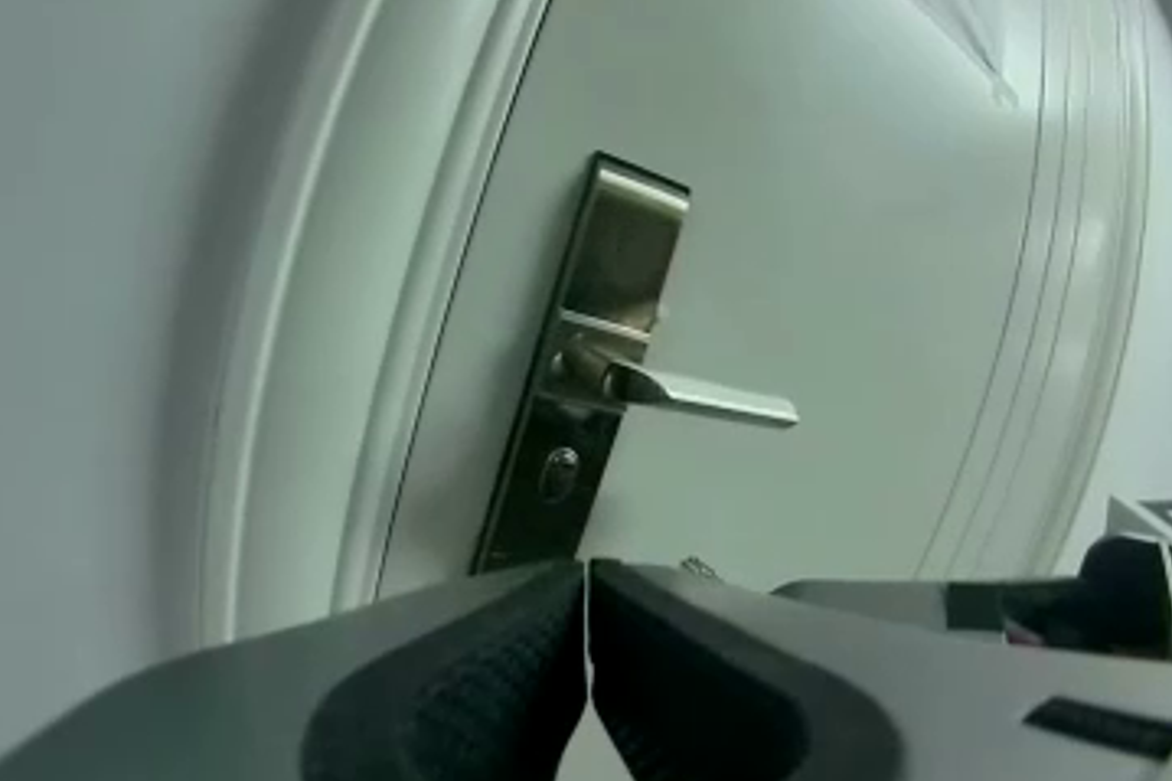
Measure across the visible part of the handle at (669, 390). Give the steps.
True size ~ 14.8 cm
Edges: (564, 359), (792, 427)
Size in pixels = sqrt((792 - 564)**2 + (427 - 359)**2) = 238 px
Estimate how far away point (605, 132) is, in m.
0.300
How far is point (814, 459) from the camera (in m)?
0.386
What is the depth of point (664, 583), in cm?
9.0
